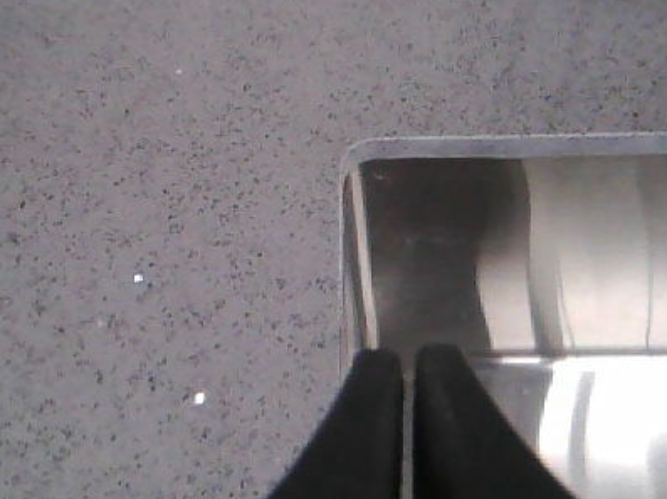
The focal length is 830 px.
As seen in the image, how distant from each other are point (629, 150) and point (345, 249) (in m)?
0.15

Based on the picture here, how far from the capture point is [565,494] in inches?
3.18

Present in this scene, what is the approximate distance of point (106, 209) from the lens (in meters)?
0.38

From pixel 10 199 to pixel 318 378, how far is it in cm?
16.7

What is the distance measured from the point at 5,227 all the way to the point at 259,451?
15.6 cm

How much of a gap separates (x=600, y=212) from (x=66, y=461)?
0.953 feet

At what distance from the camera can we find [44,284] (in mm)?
352

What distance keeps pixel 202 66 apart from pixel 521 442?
370 mm

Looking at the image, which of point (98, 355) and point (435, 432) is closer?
point (435, 432)

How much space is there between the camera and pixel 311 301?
34.3 centimetres

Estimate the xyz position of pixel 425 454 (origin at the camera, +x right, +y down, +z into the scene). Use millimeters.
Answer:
(10, 23, 94)

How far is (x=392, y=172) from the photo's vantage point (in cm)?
39.5

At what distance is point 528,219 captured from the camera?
1.455ft

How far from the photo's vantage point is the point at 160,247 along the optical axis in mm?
361

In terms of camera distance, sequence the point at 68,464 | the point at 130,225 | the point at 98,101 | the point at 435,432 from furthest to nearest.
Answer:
the point at 98,101 > the point at 130,225 > the point at 68,464 > the point at 435,432

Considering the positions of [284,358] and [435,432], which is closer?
[435,432]

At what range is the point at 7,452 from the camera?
0.31m

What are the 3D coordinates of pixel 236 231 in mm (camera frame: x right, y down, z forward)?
(-43, -8, 365)

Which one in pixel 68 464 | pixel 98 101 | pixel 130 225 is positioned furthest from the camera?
pixel 98 101

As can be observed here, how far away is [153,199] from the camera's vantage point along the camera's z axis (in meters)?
0.38

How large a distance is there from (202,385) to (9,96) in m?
0.20

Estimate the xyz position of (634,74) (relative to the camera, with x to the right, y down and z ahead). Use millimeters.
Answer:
(155, -90, 420)

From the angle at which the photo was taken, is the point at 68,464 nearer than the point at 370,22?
Yes
